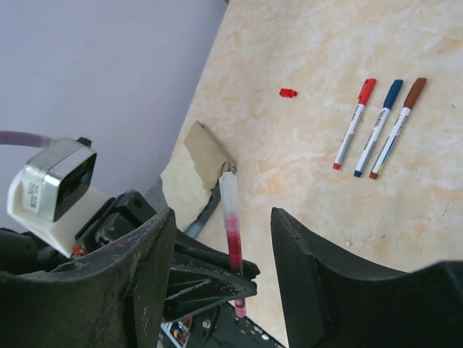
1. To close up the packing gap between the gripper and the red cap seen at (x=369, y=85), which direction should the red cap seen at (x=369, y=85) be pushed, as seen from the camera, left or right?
left
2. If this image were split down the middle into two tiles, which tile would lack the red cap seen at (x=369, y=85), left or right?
left
